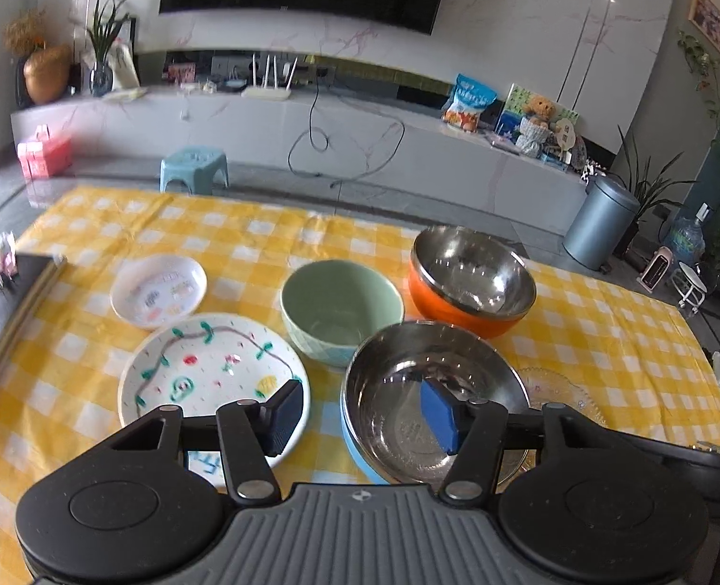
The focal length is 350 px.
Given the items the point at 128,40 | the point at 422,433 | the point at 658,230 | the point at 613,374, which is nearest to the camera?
the point at 422,433

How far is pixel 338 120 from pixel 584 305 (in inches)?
45.59

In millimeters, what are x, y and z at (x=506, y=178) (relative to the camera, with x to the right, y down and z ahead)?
(637, -498, 1394)

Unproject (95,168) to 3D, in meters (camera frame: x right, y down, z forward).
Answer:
(-1.211, -0.579, 1.219)

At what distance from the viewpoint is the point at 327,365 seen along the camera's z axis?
0.287m

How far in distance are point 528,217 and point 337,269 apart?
1.485m

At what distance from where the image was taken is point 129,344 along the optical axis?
255 millimetres

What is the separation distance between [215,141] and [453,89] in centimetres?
107.0

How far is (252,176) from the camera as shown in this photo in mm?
1327

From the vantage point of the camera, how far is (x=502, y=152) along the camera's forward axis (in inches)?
52.04

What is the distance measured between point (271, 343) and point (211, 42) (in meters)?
1.639

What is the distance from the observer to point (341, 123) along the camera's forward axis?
4.194ft

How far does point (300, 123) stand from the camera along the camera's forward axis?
127.8 cm

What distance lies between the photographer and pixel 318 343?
9.38 inches

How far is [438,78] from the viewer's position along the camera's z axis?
4.407ft

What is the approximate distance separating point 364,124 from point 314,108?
0.205 meters

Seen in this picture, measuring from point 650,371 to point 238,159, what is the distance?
1.522 m

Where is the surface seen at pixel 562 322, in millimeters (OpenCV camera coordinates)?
(256, 37, 394)

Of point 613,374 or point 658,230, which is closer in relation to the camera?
point 613,374

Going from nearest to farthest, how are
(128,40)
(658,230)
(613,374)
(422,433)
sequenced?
1. (422,433)
2. (613,374)
3. (128,40)
4. (658,230)

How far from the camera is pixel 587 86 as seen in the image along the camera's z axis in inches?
48.86

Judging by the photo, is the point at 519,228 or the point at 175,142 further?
the point at 519,228

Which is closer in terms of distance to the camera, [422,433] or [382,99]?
[422,433]
